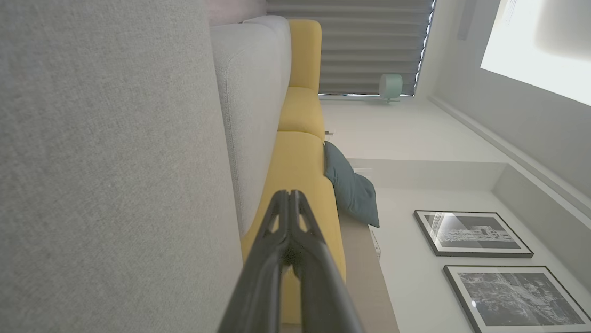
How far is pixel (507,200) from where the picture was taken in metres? 2.04
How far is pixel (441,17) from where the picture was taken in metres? 3.32
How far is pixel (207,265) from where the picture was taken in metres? 0.32
